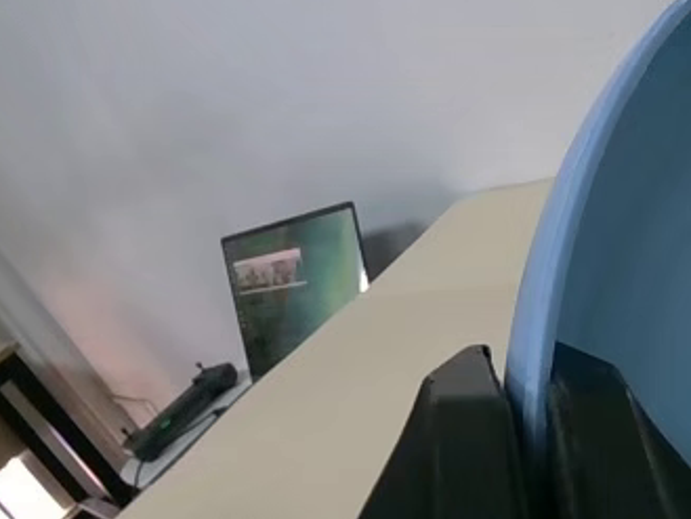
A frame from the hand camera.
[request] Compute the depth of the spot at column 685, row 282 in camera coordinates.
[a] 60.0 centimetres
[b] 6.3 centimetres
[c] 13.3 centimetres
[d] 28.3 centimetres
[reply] c
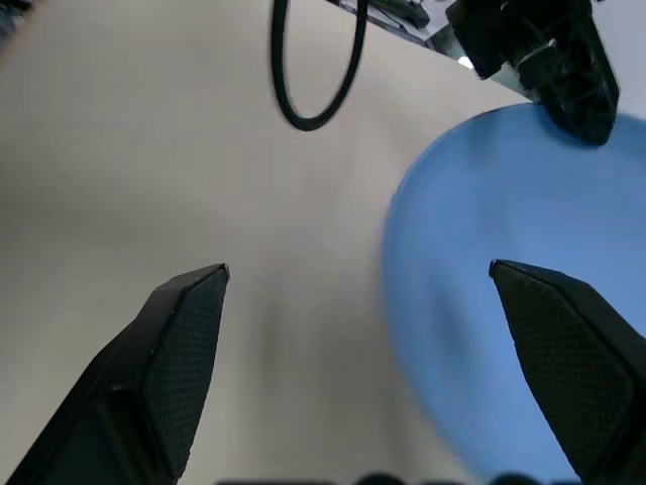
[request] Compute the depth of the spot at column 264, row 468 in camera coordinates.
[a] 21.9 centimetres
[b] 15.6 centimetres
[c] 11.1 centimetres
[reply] b
